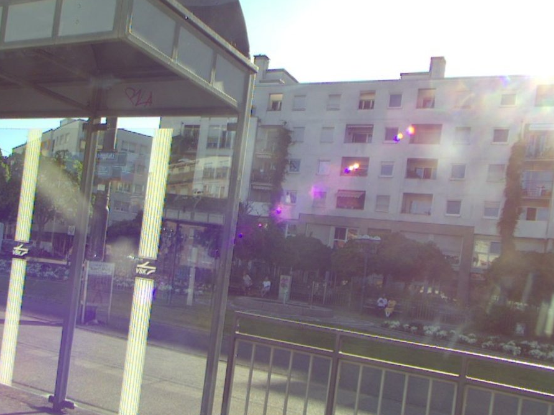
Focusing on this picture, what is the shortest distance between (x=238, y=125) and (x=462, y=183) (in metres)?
49.7

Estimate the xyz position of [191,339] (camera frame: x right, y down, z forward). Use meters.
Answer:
(-1.71, 2.53, 11.96)

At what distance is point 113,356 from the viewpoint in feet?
27.2

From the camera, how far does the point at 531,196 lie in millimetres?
49363

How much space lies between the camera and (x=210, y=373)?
830 cm

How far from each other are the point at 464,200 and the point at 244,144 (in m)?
49.4

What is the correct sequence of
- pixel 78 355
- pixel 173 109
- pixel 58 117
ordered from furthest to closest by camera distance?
pixel 78 355
pixel 58 117
pixel 173 109

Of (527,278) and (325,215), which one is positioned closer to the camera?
(527,278)

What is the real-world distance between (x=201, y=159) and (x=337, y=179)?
13707 millimetres

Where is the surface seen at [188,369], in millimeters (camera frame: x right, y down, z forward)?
(-1235, 2168, 8272)

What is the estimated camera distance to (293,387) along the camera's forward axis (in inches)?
330

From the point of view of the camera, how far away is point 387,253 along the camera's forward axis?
37704 mm

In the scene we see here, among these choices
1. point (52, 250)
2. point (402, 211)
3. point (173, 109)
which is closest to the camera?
point (173, 109)

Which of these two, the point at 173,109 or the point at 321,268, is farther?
the point at 321,268

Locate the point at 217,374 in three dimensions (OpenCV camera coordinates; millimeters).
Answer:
(-825, 2242, 8360)

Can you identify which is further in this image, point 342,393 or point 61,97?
point 342,393

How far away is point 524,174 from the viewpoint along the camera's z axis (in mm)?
51657

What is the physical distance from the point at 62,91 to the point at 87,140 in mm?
591

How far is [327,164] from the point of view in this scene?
2220 inches

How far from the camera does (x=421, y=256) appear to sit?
127 feet

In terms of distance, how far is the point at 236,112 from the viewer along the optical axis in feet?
13.5

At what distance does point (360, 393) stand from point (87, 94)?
6193 millimetres

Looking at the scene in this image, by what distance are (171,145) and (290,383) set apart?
17.4 ft
